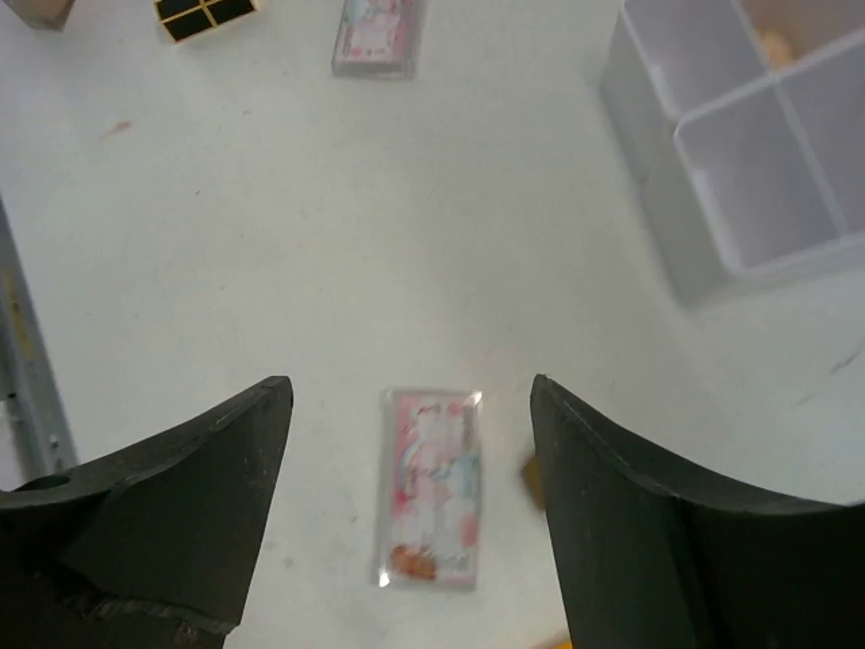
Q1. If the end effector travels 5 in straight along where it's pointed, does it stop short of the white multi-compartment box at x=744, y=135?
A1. yes

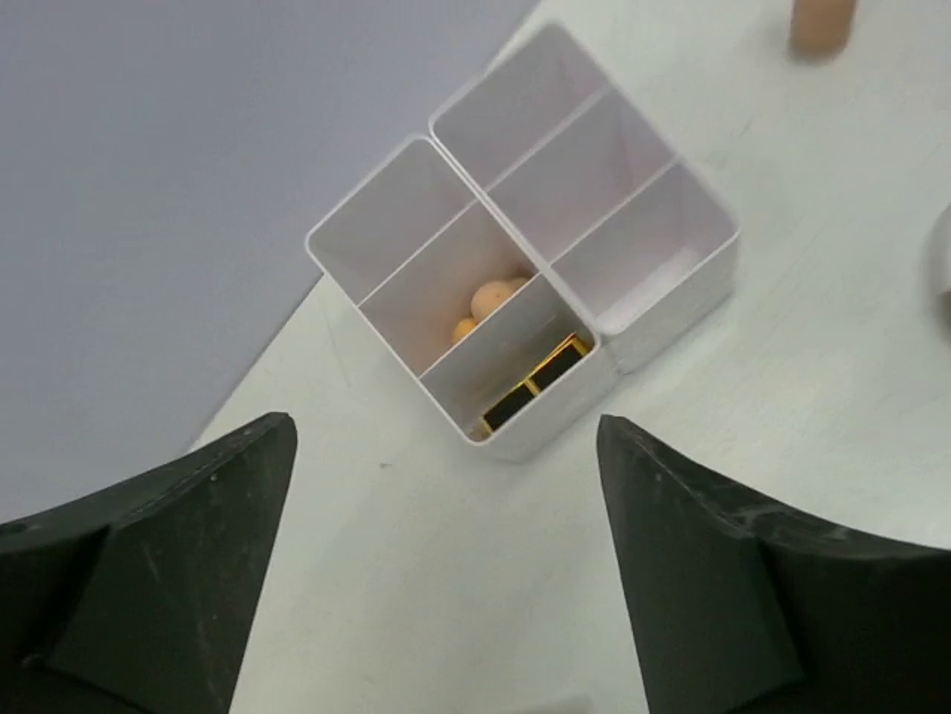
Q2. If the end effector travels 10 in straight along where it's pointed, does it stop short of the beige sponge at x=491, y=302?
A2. no

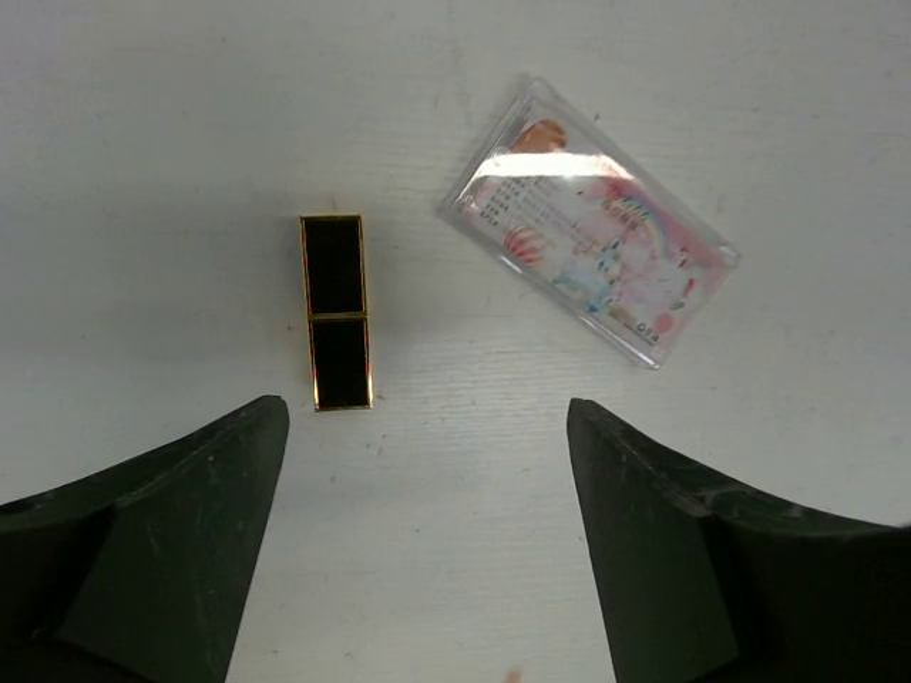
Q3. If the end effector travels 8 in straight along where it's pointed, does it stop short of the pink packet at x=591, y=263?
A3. no

